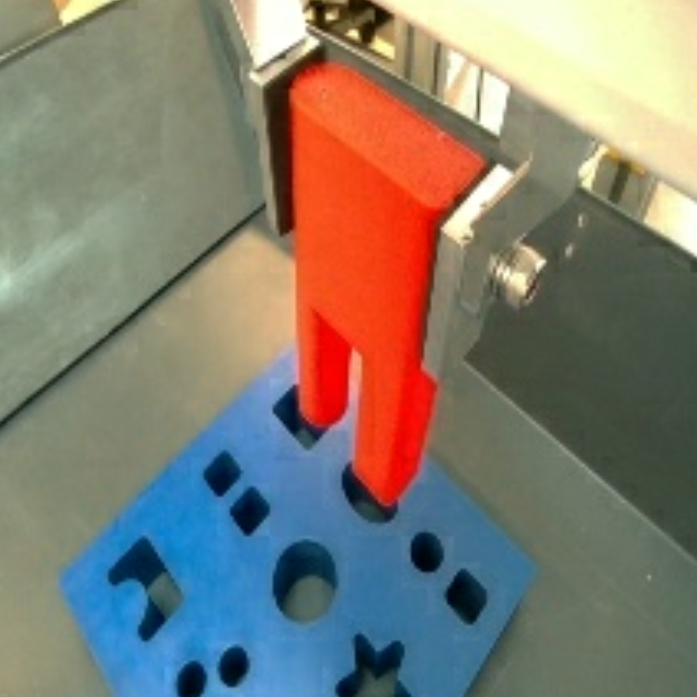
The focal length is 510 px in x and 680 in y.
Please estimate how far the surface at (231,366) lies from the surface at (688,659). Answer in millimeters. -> 401 mm.
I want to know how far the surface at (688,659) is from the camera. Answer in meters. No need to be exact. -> 0.35 m.
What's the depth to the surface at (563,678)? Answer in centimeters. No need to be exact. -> 35 cm.
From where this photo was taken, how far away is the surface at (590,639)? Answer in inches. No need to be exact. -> 14 in.
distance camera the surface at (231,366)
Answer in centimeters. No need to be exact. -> 49 cm.
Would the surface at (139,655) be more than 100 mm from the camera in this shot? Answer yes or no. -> Yes.
